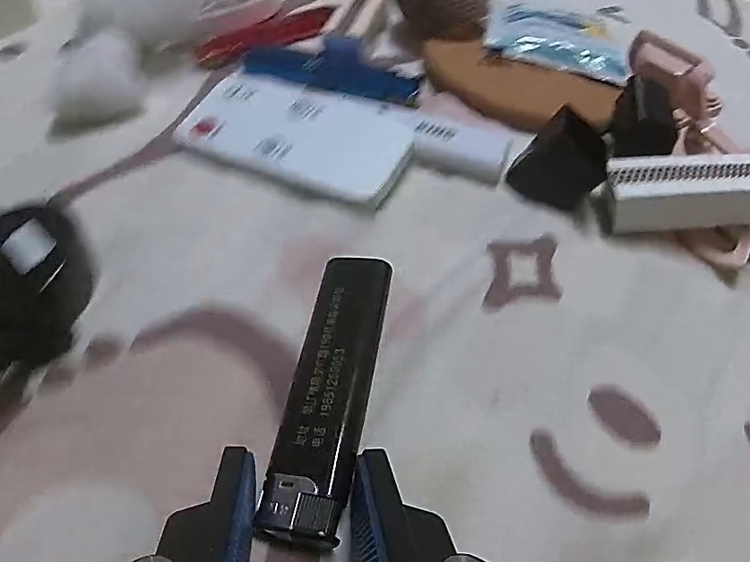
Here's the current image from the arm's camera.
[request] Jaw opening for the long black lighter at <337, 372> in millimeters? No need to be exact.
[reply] approx. 19 millimeters
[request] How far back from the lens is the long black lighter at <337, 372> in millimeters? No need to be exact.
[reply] approx. 134 millimeters
